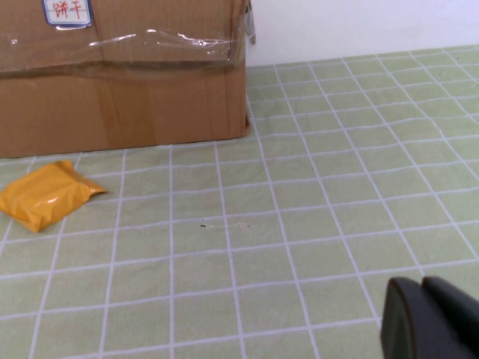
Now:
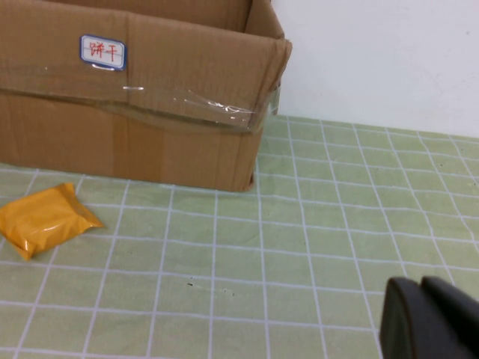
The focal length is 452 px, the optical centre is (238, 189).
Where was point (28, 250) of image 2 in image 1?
[34, 221]
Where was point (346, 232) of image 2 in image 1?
[353, 151]
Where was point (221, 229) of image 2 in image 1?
[225, 173]
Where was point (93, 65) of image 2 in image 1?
[61, 27]
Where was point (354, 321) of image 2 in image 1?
[377, 227]
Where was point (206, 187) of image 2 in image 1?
[204, 139]
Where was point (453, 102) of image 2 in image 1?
[438, 13]
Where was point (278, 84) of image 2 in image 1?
[249, 6]
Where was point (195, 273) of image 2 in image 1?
[206, 215]
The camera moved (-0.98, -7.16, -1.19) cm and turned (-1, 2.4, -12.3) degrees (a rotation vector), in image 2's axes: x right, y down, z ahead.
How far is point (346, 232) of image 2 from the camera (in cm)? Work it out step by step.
Match in image 1: (353, 151)
Lens distortion: small
With the camera's turn undone = (353, 151) rotated by (1, -2.4, 12.3) degrees = (340, 167)
Parallax in y = 167 − 232 = -65 px
Pixels from centre = 167 − 189 = -22 px
Depth = (focal length × move down − pixels from centre × move ahead) ÷ parallax = (452 × (-7.16) − (-22) × (-1.19)) ÷ (-65) = (-3236.32 − 26.18) ÷ (-65) = -3262.5 ÷ (-65) = 50.2 cm
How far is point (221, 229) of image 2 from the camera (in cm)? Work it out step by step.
Match in image 1: (225, 173)
Lens distortion: small
With the camera's turn undone = (225, 173) rotated by (1, -2.4, 12.3) degrees = (211, 161)
Parallax in y = 161 − 229 = -68 px
Pixels from centre = 161 − 189 = -28 px
Depth = (focal length × move down − pixels from centre × move ahead) ÷ parallax = (452 × (-7.16) − (-28) × (-1.19)) ÷ (-68) = (-3236.32 − 33.32) ÷ (-68) = -3269.64 ÷ (-68) = 48.1 cm
